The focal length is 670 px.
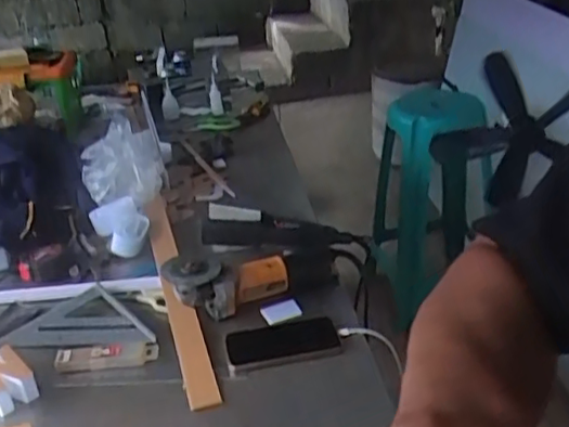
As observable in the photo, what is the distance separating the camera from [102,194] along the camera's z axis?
1.336 meters

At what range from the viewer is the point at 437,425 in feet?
0.788

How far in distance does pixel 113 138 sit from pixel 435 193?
1.130 m

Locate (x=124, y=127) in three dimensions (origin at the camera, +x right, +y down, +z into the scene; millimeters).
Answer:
(-336, -181, 1415)

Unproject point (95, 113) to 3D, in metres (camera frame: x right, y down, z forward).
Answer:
(-0.571, -0.304, 2.045)

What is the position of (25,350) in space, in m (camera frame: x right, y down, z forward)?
(-0.389, 0.206, 1.017)

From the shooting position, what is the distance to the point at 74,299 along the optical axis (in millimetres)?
1117

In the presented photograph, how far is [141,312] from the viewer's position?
1.066 meters

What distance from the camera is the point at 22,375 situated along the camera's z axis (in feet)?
2.990

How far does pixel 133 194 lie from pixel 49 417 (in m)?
0.532

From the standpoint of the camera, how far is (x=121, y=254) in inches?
47.89

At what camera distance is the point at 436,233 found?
7.182 feet

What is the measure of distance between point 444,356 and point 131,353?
74.7 centimetres

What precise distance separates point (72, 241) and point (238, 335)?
0.471 meters

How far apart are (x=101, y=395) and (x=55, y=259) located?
34.4 cm

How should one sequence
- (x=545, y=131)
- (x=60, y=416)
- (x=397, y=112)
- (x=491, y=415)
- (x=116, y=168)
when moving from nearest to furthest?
(x=491, y=415), (x=60, y=416), (x=116, y=168), (x=545, y=131), (x=397, y=112)

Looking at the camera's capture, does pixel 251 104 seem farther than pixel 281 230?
Yes

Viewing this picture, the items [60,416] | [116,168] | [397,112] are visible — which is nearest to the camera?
[60,416]

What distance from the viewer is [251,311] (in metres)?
1.023

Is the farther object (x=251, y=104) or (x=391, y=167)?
(x=391, y=167)

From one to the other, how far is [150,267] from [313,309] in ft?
1.052

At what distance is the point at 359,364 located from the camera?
0.941 metres

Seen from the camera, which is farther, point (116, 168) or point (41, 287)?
point (116, 168)
